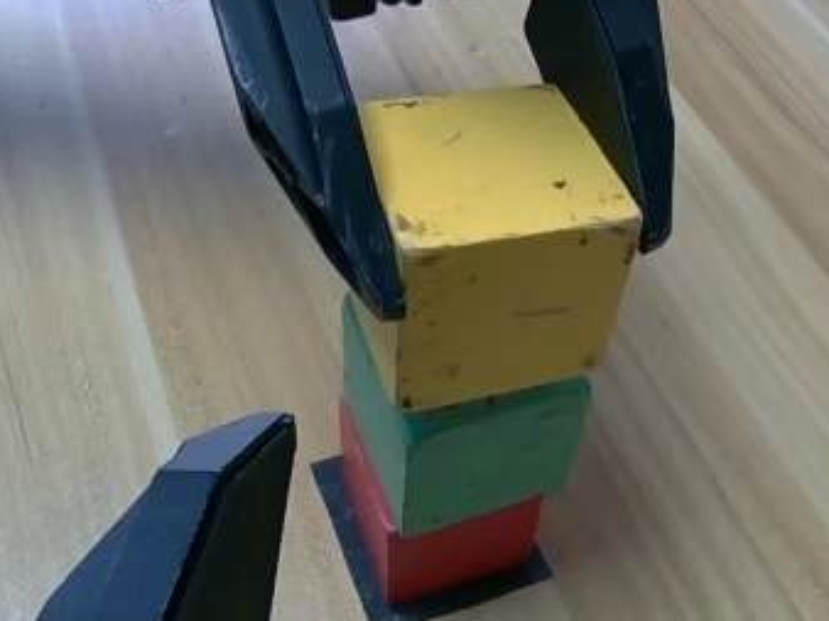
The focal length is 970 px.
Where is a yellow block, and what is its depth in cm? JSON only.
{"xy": [513, 219], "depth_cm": 15.7}
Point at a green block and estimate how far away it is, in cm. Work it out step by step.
Location: (454, 465)
Edges: (352, 408), (564, 478)
Size in pixels = sqrt((564 - 352)**2 + (478 - 408)**2) = 223 px
True size ~ 4.9 cm
Distance from the camera = focal length * true size / size in pixels = 970 * 4.9 / 223 = 21.3 cm
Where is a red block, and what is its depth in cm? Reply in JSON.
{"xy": [415, 565], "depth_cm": 23.5}
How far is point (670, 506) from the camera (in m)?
0.273
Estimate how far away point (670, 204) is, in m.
0.167
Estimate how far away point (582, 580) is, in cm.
25.7
